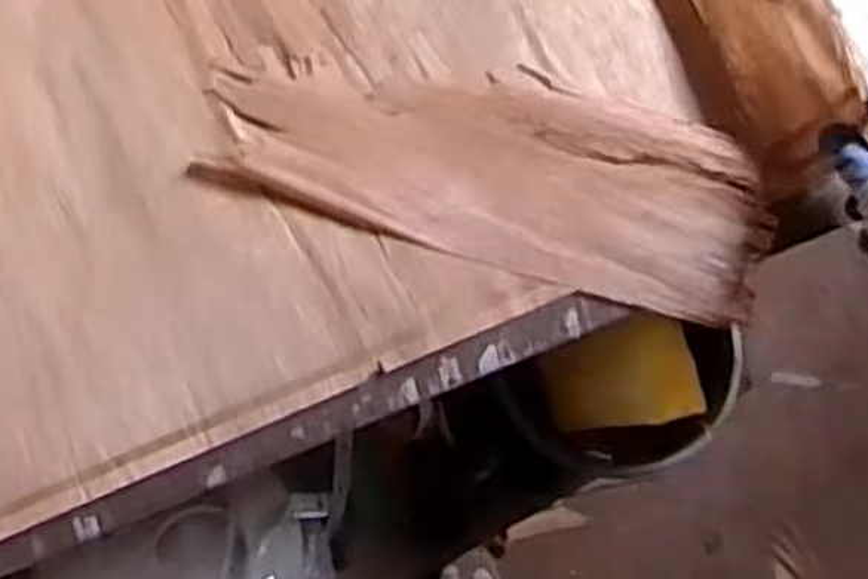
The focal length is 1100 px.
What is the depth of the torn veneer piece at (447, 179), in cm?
69.6
